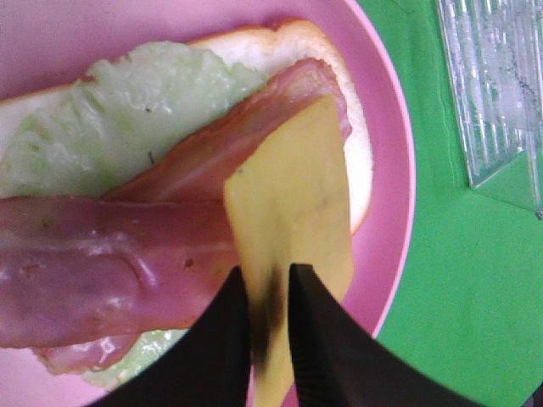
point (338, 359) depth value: 7.2 cm
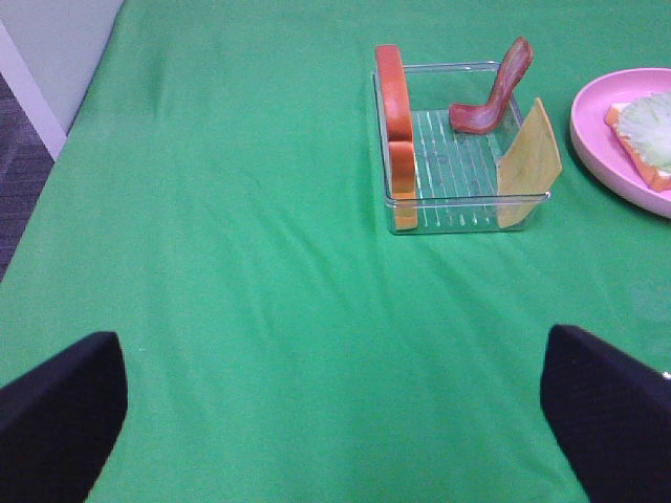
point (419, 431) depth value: 34.8 cm
